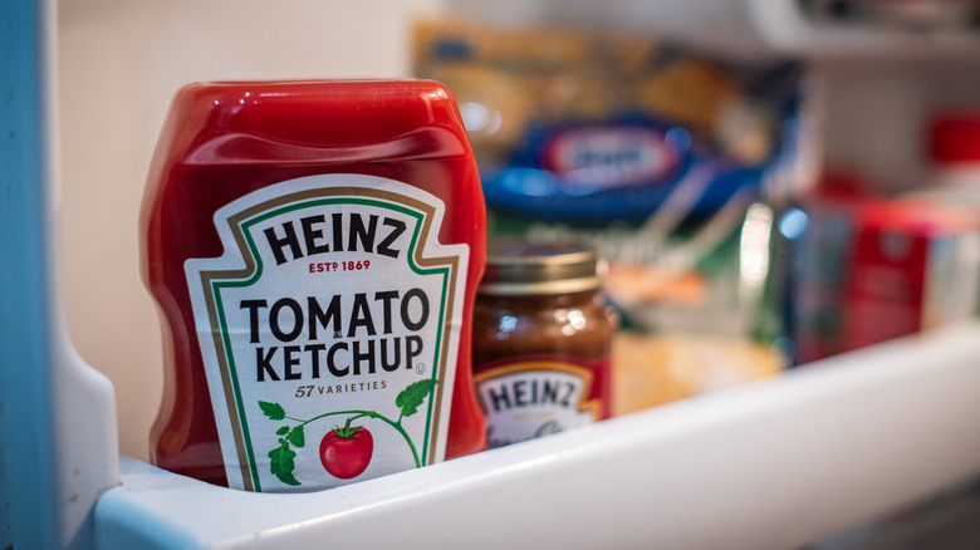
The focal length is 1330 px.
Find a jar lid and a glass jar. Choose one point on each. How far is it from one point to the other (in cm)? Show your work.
Jar lid: at (539, 268), depth ≈ 64.7 cm
Glass jar: at (540, 339), depth ≈ 64.2 cm
Offset across the image ≈ 3.5 cm
Depth offset = 64.7 - 64.2 = 0.5 cm
Distance = sqrt(offset across the image^2 + depth offset^2) = sqrt(3.5^2 + 0.5^2) = 3.5 cm
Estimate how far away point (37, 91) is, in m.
0.519
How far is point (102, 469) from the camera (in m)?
0.547
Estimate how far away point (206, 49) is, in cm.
68.5
